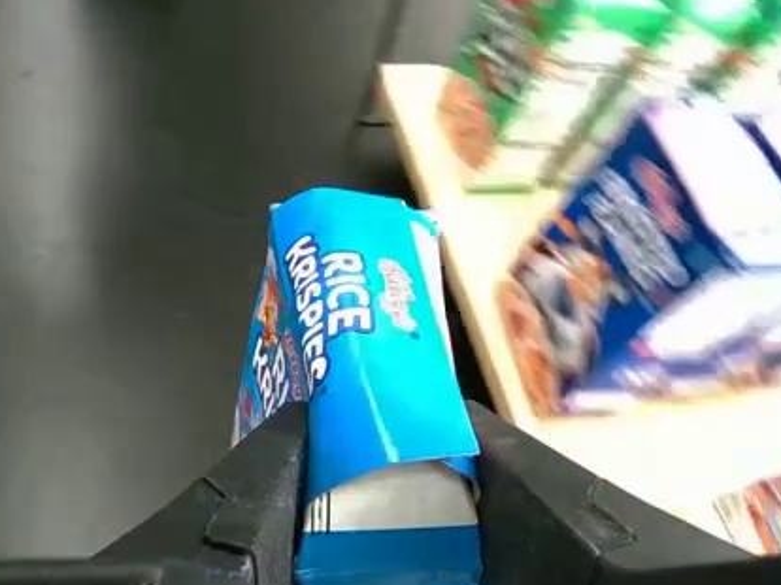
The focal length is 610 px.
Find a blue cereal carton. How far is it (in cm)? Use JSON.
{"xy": [672, 257], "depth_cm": 20.7}
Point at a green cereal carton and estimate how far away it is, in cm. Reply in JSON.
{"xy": [551, 44], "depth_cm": 26.5}
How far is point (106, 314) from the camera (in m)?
0.314
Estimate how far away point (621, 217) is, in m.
0.230
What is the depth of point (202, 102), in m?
0.399
